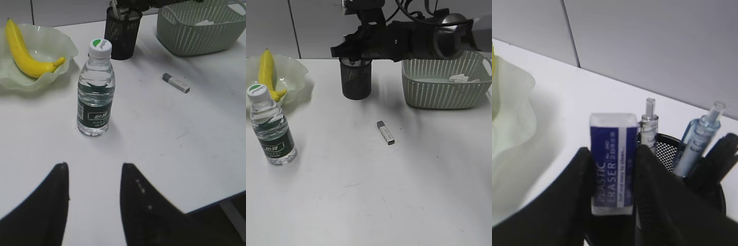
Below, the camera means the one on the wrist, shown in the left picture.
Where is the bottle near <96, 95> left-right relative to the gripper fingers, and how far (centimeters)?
0.7 cm right.
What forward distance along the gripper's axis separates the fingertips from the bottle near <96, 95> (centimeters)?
26.2 cm.
